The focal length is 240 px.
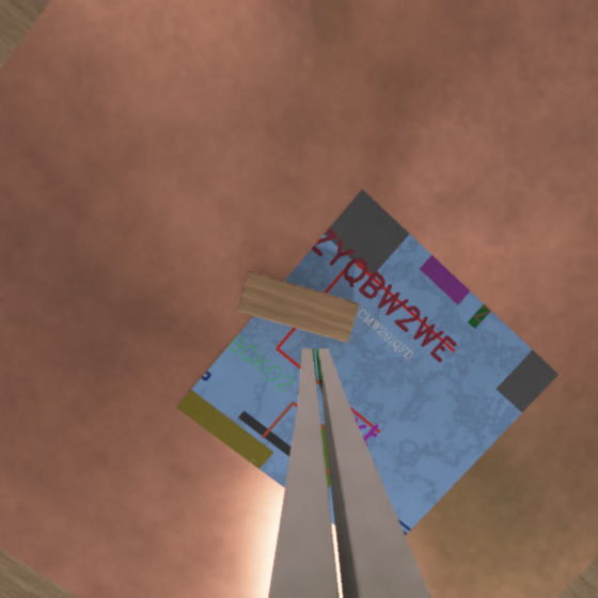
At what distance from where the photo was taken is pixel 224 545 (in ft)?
1.00

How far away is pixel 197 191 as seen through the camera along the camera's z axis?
10.23 inches

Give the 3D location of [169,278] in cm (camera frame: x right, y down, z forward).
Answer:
(-14.4, -2.3, 26.8)

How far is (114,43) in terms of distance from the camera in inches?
9.53

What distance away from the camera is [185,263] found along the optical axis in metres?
0.27

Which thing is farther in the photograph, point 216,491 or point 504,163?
point 216,491

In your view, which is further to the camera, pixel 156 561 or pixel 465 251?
pixel 156 561

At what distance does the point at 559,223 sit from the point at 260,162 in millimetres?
349

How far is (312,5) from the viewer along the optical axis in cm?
24.6

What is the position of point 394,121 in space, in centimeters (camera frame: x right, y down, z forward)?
(10.3, -19.2, 26.1)

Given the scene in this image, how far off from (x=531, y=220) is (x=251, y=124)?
332 mm

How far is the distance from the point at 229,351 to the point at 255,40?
32.8 cm

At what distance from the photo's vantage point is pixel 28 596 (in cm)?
130.9

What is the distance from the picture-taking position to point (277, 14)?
24.6cm

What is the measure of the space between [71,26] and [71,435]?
0.43m

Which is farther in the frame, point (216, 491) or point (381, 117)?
point (216, 491)

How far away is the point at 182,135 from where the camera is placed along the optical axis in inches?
9.98

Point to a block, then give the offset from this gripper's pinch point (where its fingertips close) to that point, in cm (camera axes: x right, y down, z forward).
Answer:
(298, 307), offset (-1.1, -2.7, 8.8)
